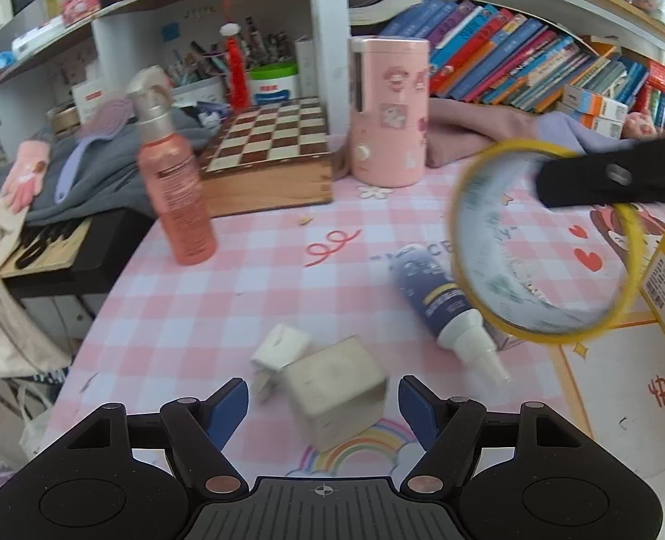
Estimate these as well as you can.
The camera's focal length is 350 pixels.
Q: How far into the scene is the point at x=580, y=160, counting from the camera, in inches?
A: 3.1 inches.
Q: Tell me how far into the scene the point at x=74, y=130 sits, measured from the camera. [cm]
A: 60.2 centimetres.
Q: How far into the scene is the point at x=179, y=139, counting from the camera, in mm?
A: 232 millimetres.
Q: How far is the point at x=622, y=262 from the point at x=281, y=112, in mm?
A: 472 millimetres.
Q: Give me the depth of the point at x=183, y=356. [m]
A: 0.216 metres.
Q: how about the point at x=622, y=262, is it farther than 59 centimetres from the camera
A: No.
